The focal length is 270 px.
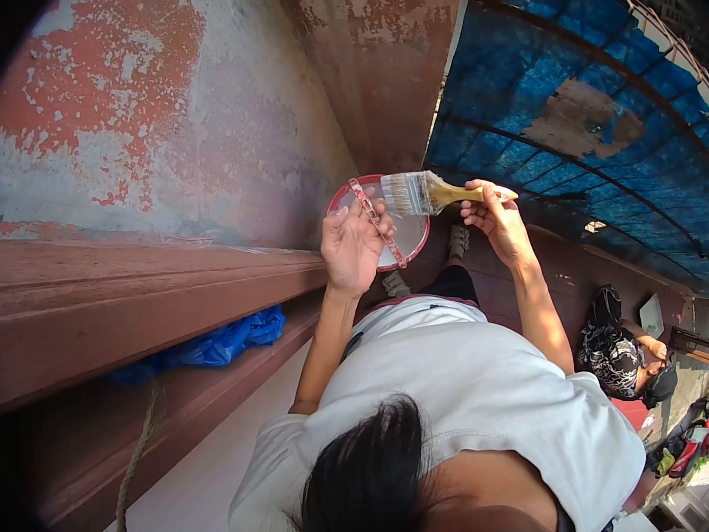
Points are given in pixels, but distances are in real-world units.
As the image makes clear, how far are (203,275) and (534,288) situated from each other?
0.396 metres

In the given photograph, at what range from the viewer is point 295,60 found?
0.345 metres

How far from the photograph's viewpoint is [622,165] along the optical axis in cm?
34.6

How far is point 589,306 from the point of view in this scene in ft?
3.991

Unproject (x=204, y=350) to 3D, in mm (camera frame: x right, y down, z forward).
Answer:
(-121, 66, 187)

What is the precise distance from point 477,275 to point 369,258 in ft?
3.633

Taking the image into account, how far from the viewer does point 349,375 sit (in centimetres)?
25.2

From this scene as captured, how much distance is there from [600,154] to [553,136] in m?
0.127

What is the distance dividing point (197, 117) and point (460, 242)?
4.039 ft

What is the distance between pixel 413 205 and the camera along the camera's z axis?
41.4cm

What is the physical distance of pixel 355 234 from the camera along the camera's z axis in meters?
0.343

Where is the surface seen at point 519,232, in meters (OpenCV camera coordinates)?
(0.225, -0.046, 0.323)

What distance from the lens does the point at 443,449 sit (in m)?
0.149

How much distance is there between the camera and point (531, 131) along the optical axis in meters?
0.436

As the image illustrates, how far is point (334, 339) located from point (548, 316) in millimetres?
311

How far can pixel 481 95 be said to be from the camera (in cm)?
39.3

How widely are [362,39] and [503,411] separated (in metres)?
0.494

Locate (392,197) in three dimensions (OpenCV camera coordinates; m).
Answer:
(0.060, -0.110, 0.425)
